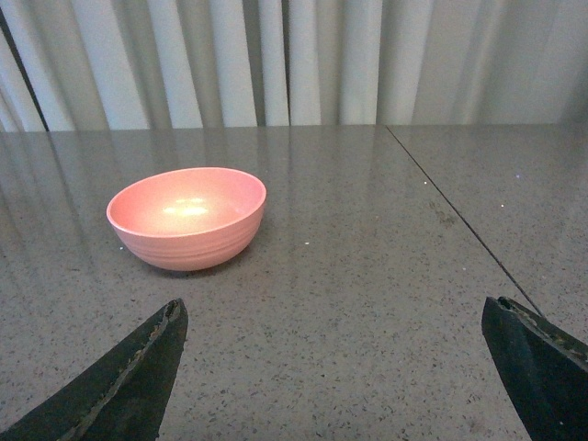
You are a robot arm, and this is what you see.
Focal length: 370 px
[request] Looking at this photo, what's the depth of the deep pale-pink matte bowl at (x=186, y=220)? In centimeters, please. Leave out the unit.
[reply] 39.3
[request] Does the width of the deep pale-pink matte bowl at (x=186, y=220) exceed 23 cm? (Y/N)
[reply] N
